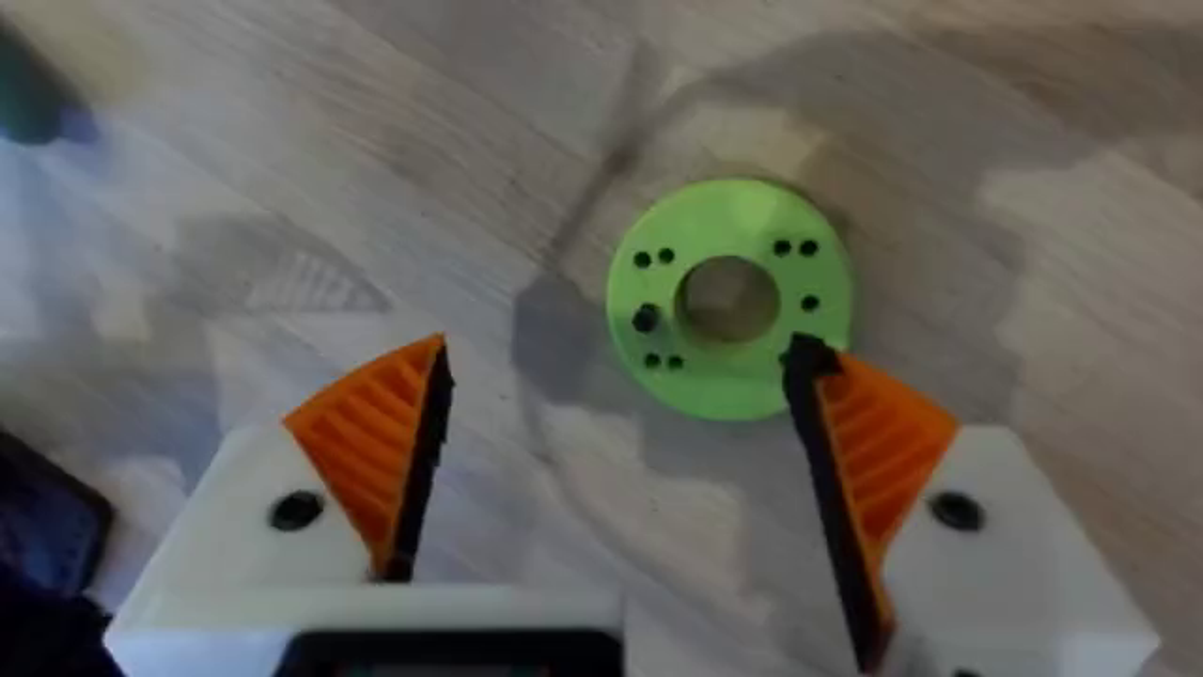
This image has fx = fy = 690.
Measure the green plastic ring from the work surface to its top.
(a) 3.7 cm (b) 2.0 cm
(b)

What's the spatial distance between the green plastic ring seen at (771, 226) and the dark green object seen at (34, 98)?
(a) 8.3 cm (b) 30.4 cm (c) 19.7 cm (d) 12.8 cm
(b)

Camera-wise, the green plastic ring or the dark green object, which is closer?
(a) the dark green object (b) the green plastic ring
(b)

